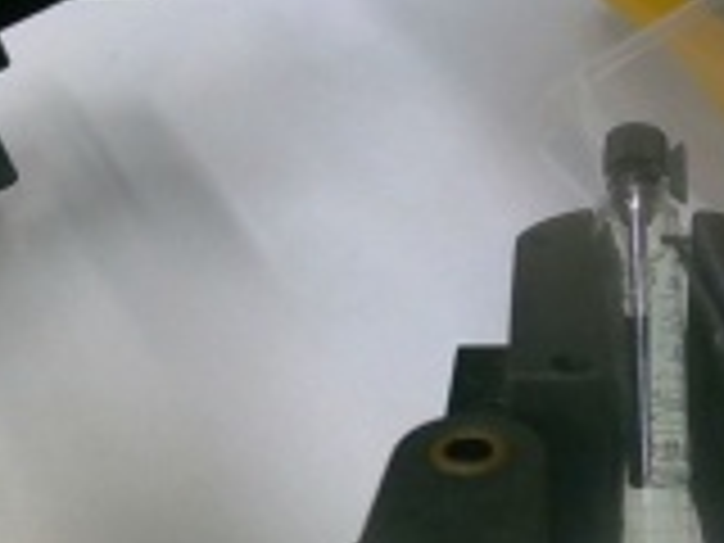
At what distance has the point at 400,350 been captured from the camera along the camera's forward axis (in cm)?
30.8

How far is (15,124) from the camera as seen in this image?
44.8 cm

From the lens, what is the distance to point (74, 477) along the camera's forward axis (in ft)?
1.052

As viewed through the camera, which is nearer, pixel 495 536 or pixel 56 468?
pixel 495 536

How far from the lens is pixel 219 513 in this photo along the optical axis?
0.968ft

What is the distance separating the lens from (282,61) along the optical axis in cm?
41.9

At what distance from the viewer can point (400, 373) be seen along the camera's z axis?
0.302 metres

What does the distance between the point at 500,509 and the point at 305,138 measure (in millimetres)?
330

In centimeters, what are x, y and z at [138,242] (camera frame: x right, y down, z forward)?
(-7.8, -1.1, 37.8)

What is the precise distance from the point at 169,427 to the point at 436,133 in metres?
0.136

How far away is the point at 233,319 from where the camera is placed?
1.113ft

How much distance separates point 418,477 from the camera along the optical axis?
65mm

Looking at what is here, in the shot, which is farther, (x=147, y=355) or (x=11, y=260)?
(x=11, y=260)

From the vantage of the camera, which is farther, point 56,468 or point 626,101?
point 56,468

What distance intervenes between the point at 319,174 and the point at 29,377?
0.385 feet

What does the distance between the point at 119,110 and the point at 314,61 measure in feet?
0.275

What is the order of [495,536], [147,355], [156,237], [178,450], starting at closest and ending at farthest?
[495,536] → [178,450] → [147,355] → [156,237]

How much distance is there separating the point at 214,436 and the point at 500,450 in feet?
0.831

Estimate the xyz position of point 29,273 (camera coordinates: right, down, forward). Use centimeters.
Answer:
(-11.7, 0.0, 38.6)

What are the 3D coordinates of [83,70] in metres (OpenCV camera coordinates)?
(-0.119, -0.089, 0.459)

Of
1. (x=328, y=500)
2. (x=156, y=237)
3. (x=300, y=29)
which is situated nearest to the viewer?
(x=328, y=500)

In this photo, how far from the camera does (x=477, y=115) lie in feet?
1.181

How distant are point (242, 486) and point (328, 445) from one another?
1.06 inches
